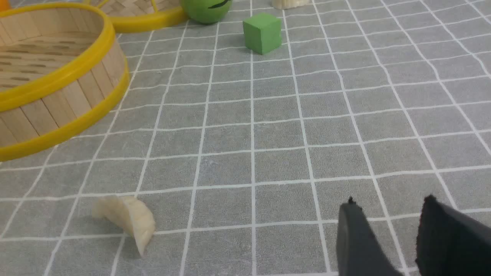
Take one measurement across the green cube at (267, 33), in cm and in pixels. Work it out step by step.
Real size ≈ 4.5 cm
Endpoints: (244, 34), (280, 33)
Size in pixels = √((280 − 244)² + (34 − 33)²) = 36 px
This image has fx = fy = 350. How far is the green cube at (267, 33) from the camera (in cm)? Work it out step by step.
Depth = focal length × real size ÷ size in pixels = 350 × 4.5 ÷ 36 = 43.8 cm
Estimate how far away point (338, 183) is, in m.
0.28
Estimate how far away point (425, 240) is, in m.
0.10
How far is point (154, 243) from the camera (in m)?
0.25
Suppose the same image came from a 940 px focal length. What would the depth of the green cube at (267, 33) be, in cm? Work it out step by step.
Depth = focal length × real size ÷ size in pixels = 940 × 4.5 ÷ 36 = 117.5 cm
